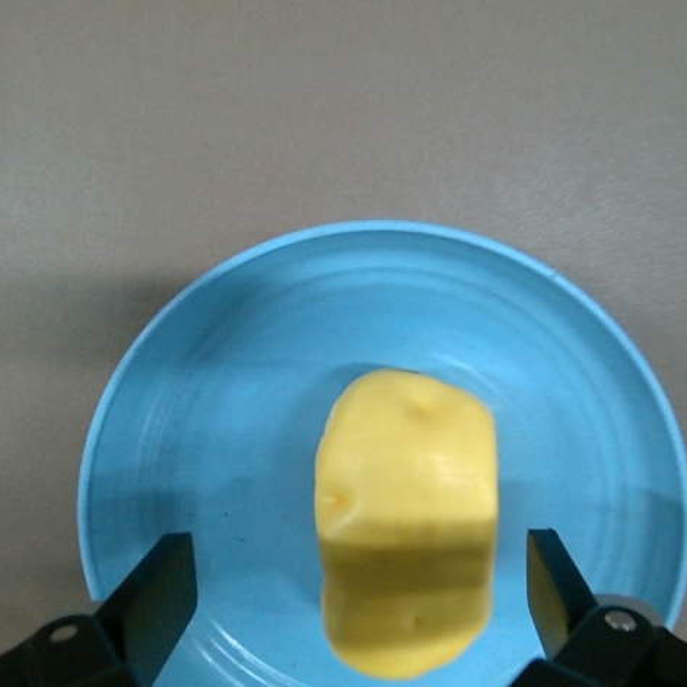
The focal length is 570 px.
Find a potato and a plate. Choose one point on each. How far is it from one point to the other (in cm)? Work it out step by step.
Potato: at (403, 528), depth ~ 16.0 cm
Plate: at (220, 410), depth ~ 19.2 cm
Offset across the image ~ 6.8 cm
Depth offset = 19.2 - 16.0 = 3.2 cm
Straight-line distance = sqrt(offset across the image**2 + depth offset**2) = sqrt(6.8**2 + 3.2**2) = 7.5 cm
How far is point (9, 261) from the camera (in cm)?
19.8
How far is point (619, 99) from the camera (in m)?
0.18
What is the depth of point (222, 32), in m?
0.19
